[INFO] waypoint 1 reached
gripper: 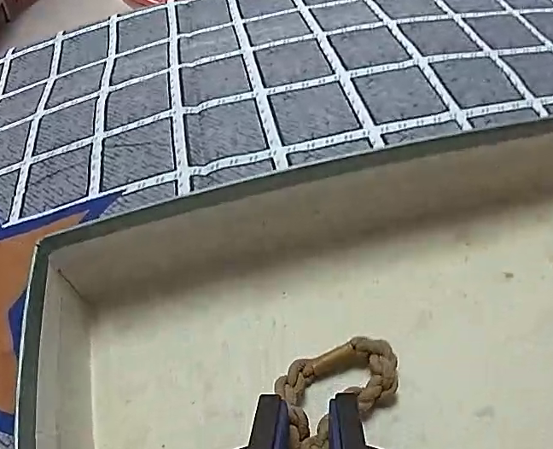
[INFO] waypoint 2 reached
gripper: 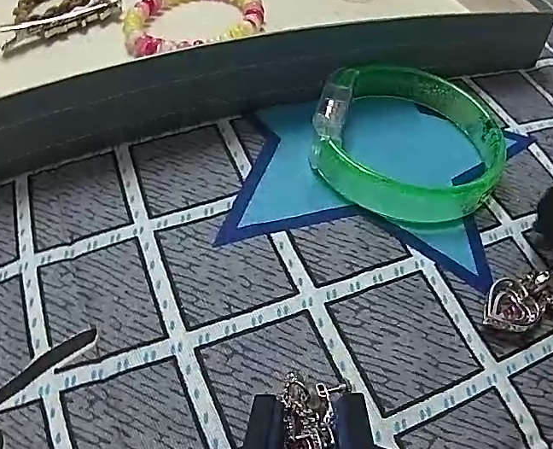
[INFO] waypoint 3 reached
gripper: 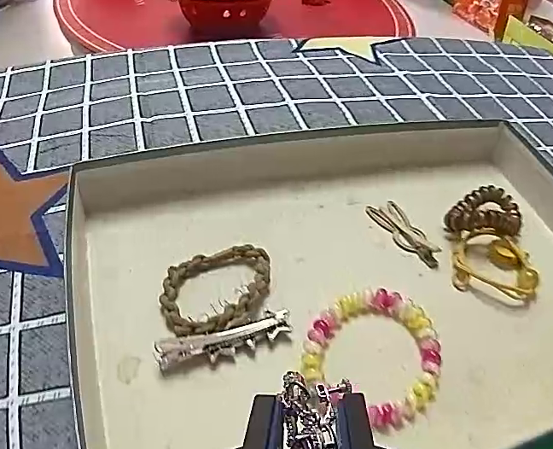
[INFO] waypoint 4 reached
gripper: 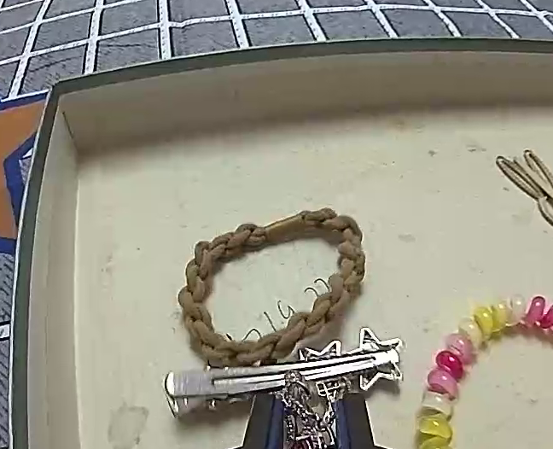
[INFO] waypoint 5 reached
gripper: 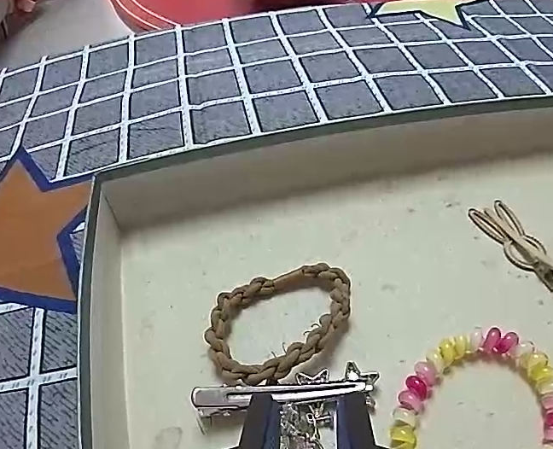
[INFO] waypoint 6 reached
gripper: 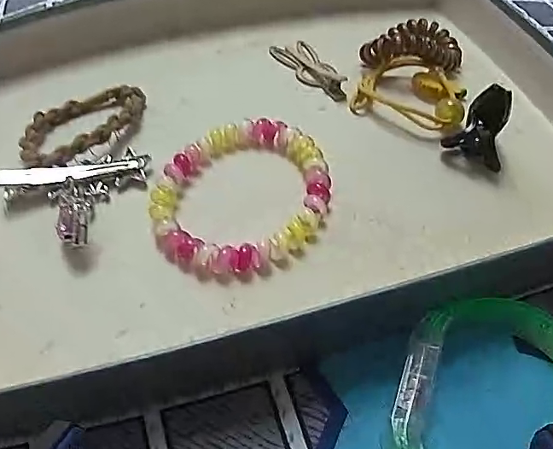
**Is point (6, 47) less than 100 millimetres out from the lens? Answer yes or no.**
no

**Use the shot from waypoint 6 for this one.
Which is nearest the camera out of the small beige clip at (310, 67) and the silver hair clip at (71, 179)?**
the silver hair clip

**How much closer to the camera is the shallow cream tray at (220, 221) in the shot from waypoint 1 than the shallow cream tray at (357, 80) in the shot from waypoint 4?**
45 millimetres

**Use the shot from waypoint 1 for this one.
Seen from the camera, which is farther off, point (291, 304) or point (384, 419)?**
point (291, 304)

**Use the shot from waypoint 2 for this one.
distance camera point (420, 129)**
203 millimetres

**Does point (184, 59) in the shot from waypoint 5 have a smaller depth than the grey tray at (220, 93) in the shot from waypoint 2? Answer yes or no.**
no

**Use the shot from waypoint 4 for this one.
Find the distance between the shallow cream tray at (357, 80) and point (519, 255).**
91 millimetres

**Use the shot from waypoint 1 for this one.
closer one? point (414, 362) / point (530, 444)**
point (530, 444)

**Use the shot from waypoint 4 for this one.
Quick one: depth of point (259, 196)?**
183 millimetres

